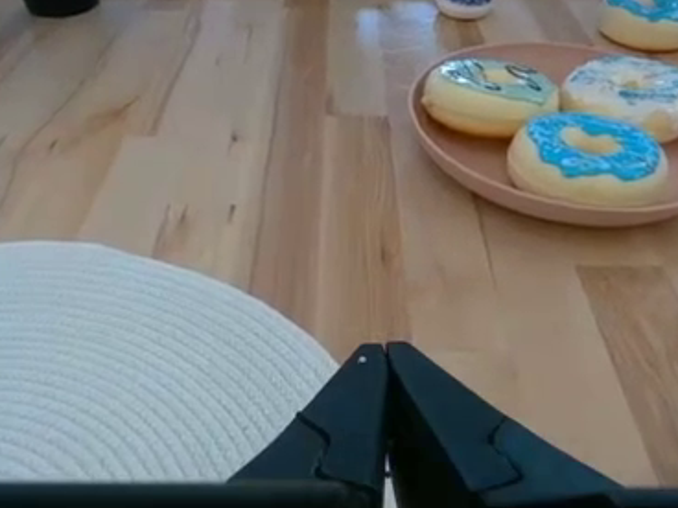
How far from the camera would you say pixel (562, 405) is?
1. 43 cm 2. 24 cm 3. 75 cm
2
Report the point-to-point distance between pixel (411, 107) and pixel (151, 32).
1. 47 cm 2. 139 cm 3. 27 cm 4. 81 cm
3
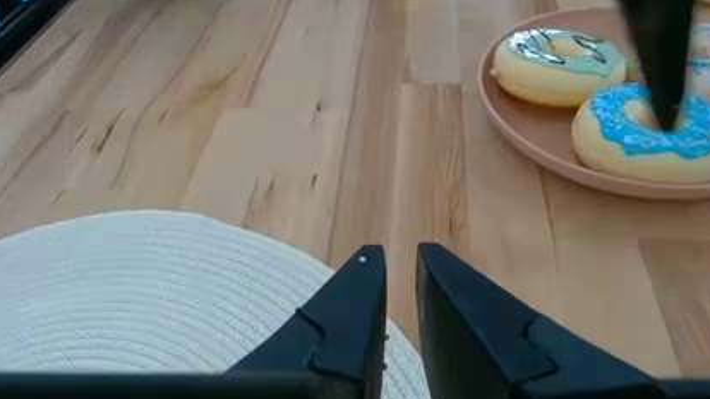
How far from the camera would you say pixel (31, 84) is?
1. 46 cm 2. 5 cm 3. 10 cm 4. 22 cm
1
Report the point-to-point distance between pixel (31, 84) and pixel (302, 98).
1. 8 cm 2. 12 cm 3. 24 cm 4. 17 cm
3
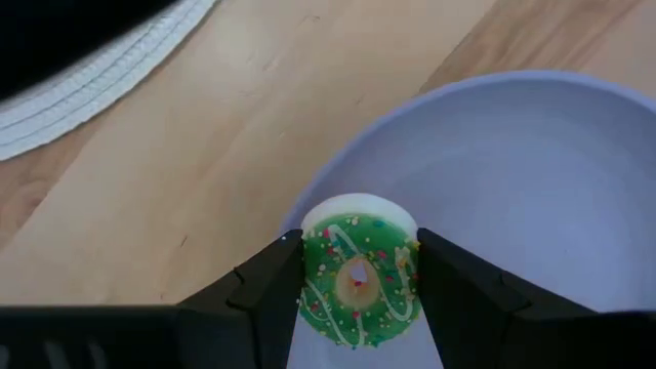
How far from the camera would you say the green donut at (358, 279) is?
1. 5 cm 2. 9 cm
2
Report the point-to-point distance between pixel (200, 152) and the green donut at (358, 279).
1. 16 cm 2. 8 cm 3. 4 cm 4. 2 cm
2
